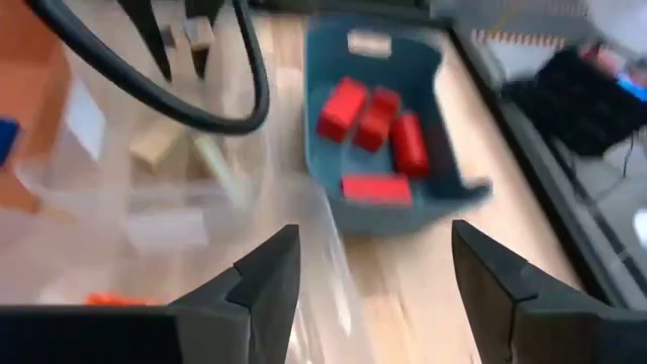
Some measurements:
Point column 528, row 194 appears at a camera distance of 0.361m.
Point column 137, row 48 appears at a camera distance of 0.356m.
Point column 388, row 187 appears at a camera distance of 0.288m.
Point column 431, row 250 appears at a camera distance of 0.298m.
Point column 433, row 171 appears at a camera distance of 0.324m.
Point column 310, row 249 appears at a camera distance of 0.275m.
